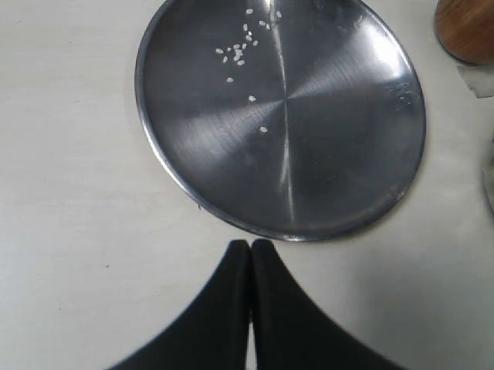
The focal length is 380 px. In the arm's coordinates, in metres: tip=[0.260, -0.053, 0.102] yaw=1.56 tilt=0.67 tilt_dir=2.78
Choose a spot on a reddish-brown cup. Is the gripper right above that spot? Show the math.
Reddish-brown cup: pixel (468, 30)
Going straight down, the gripper lands at: (199, 269)
Gap right in the image ≈ 0.189 m
Gap up in the image ≈ 0.172 m
Image right, in the arm's axes = (cos(yaw), sin(yaw)) = (cos(1.56), sin(1.56)) = (0.011, 1.000)
Image up, in the arm's axes = (-sin(yaw), cos(yaw)) = (-1.000, 0.011)
Move = gap right * image right + gap up * image up = 0.189 * (0.011, 1.000) + 0.172 * (-1.000, 0.011) = (-0.170, 0.191) m
Goal = tip + move = (0.260, -0.053) + (-0.170, 0.191) = (0.090, 0.138) m
Length of the move = sqrt((-0.170)^2 + 0.191^2) = 0.256 m
Lined up (within 0.02 m)? 0.256 >= 0.02, so no
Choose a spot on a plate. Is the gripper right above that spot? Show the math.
Plate: pixel (331, 154)
Going straight down, the gripper lands at: (199, 269)
Gap right in the image ≈ 0.087 m
Gap up in the image ≈ 0.076 m
Image right, in the arm's axes = (cos(yaw), sin(yaw)) = (cos(1.56), sin(1.56)) = (0.011, 1.000)
Image up, in the arm's axes = (-sin(yaw), cos(yaw)) = (-1.000, 0.011)
Move = gap right * image right + gap up * image up = 0.087 * (0.011, 1.000) + 0.076 * (-1.000, 0.011) = (-0.075, 0.088) m
Goal = tip + move = (0.260, -0.053) + (-0.075, 0.088) = (0.185, 0.035) m
Length of the move = sqrt((-0.075)^2 + 0.088^2) = 0.116 m
Lined up (within 0.02 m)? 0.116 >= 0.02, so no
